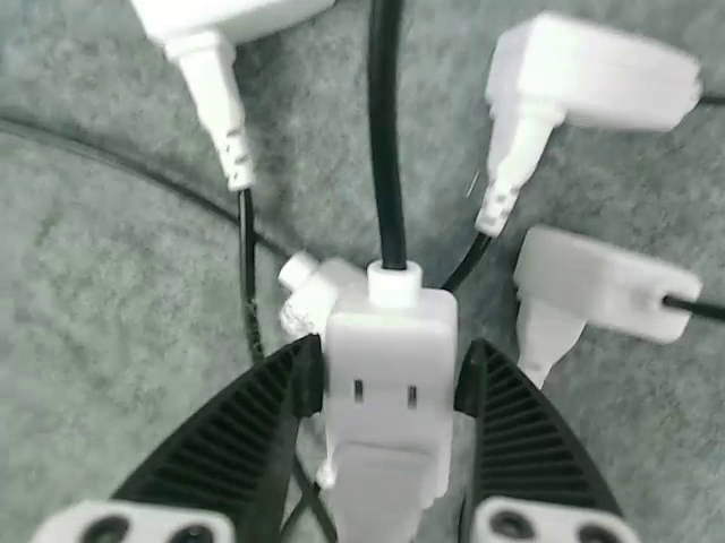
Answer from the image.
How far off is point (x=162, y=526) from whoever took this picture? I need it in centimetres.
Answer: 7.1 centimetres.
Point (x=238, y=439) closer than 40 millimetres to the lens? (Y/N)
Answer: N.
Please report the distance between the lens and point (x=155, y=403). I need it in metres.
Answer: 0.169 metres.
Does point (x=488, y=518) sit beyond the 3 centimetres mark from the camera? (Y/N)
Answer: Y.
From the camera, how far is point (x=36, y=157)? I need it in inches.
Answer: 5.9 inches.
